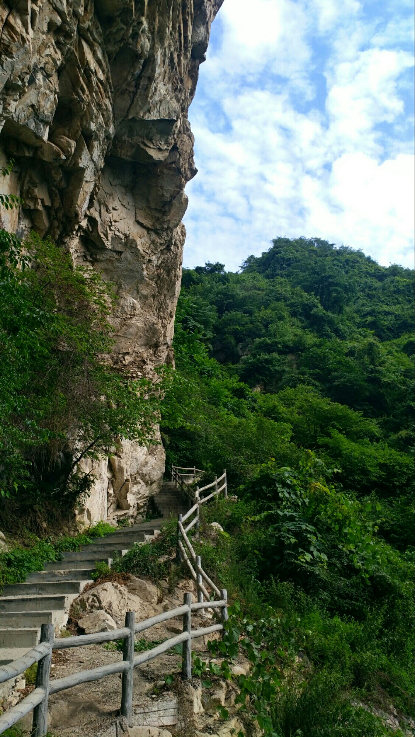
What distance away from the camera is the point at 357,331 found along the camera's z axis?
37.4m

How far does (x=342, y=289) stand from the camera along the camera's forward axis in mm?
44281

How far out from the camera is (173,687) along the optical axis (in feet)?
14.6

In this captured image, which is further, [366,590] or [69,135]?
[69,135]

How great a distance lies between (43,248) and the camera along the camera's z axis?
1074 centimetres

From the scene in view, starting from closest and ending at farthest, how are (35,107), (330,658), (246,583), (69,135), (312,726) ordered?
(312,726) → (330,658) → (246,583) → (35,107) → (69,135)

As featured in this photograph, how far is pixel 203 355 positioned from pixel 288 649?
2518 cm

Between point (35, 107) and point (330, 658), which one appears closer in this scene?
point (330, 658)

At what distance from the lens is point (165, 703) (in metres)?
4.17

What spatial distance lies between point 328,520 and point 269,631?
11.3ft

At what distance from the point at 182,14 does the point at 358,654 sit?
1655cm

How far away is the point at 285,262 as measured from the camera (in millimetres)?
55781

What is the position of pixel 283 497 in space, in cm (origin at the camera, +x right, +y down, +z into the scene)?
(164, 278, 1027)

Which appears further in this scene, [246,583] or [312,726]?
[246,583]

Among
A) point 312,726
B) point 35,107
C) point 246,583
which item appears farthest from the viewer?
point 35,107

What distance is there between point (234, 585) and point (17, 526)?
4395 millimetres

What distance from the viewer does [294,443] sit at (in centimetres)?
1705

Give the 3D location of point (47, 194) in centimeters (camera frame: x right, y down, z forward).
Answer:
(-392, -427, 1170)

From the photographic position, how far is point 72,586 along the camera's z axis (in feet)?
23.1

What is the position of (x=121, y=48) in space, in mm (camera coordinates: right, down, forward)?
(-2211, -8250, 12297)

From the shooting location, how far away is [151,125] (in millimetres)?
14508

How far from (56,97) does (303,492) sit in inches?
394

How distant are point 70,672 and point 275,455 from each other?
1140 cm
